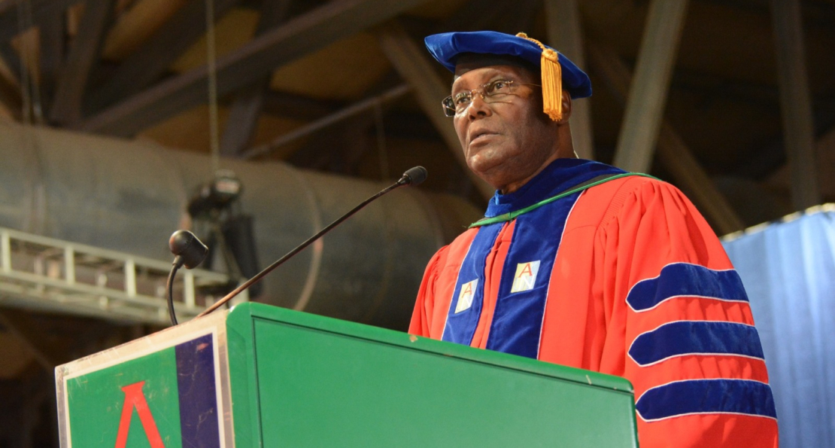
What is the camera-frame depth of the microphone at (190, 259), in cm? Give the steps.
Opposite edges: (181, 229), (176, 325)
Actual span across the line of sight ≈ 14.8 cm
Apparent span = √((181 − 176)² + (325 − 229)²) = 96 px
Focal length ≈ 2310 px
Distance from the camera = focal length × actual span ÷ apparent span = 2310 × 14.8 ÷ 96 = 356.1 cm
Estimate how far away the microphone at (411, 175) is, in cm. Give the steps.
Opposite edges: (399, 184), (427, 170)
Actual span across the line of sight ≈ 5.4 cm
Apparent span = √((427 − 399)² + (184 − 170)²) = 31 px
Distance from the camera = focal length × actual span ÷ apparent span = 2310 × 5.4 ÷ 31 = 402.4 cm
